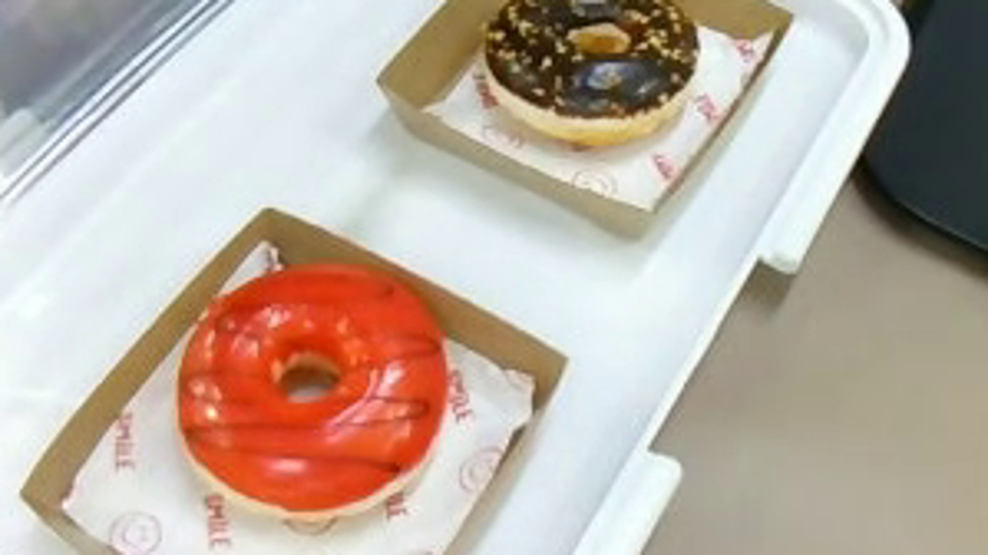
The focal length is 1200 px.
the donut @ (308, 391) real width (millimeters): 89
